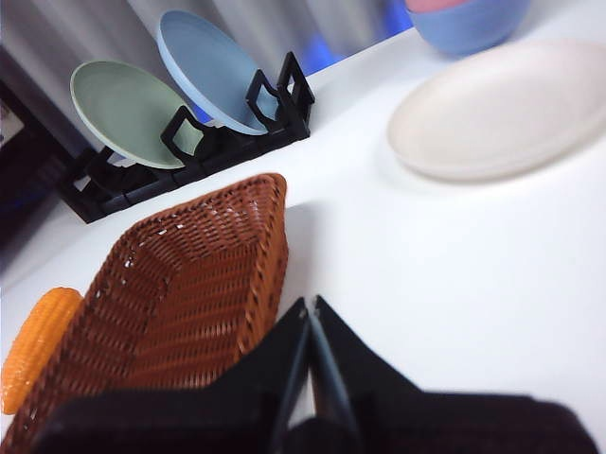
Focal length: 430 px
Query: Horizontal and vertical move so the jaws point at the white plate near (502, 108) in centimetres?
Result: right 19.0 centimetres and up 2.8 centimetres
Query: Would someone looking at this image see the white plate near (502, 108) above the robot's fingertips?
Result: yes
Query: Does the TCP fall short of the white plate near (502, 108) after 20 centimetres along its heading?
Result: yes
